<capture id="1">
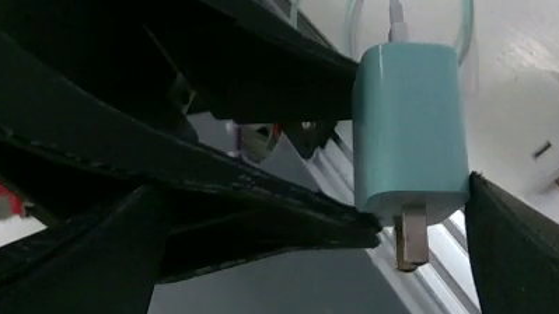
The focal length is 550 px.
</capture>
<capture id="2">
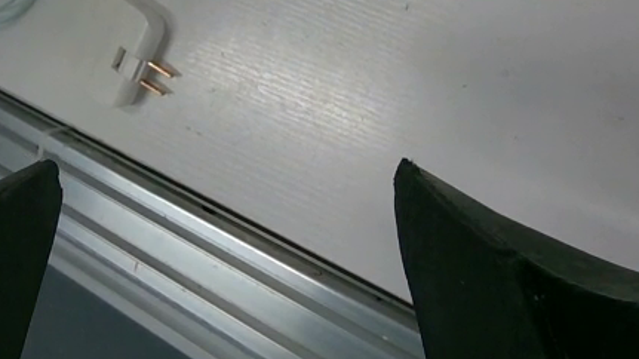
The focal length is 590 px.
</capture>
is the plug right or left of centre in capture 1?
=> right
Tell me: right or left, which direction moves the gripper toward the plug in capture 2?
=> left
